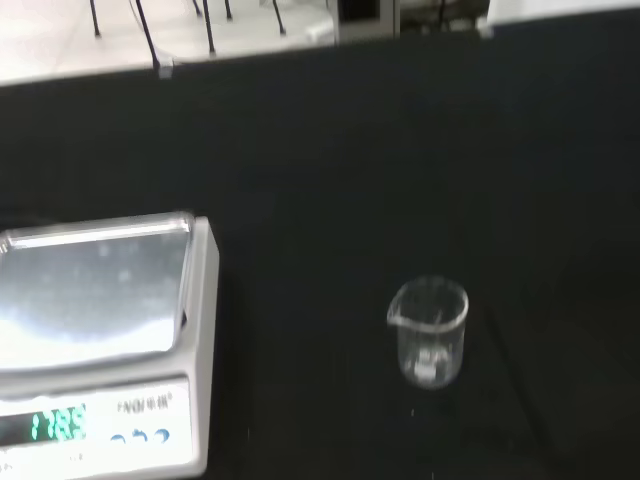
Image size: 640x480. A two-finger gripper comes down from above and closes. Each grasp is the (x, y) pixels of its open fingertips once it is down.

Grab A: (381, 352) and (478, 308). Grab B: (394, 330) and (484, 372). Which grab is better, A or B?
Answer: A

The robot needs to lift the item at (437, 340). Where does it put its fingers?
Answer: [[374, 321], [479, 329]]

